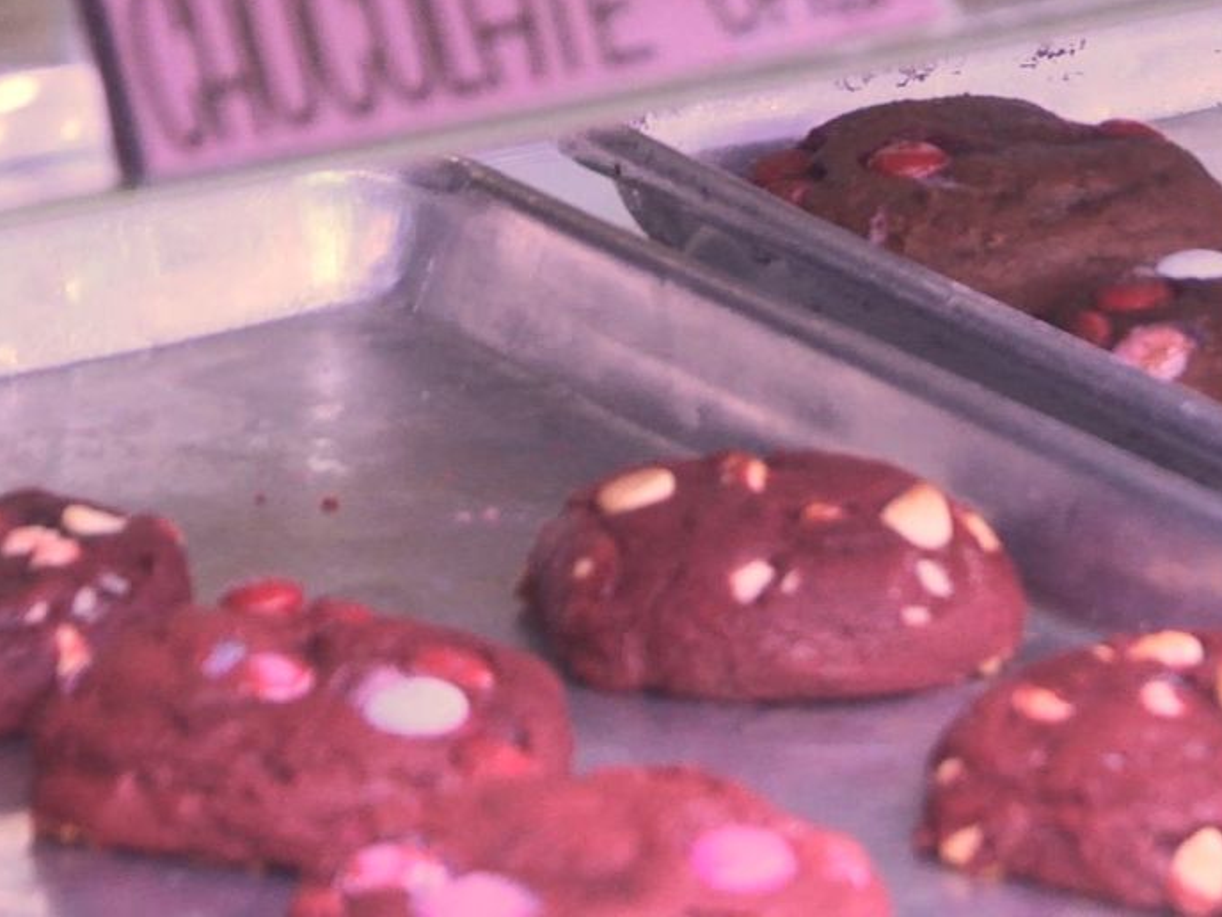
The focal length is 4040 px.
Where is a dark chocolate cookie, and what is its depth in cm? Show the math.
Location: (281, 731)
Edge pixels: (34, 759), (563, 695)
Apparent size = √((563 − 34)² + (759 − 695)²) = 533 px
True size ≈ 8.6 cm
Distance = focal length × true size ÷ apparent size = 4040 × 8.6 ÷ 533 = 65.2 cm
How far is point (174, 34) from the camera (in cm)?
47.7
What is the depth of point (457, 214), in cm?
86.5
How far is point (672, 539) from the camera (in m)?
0.712
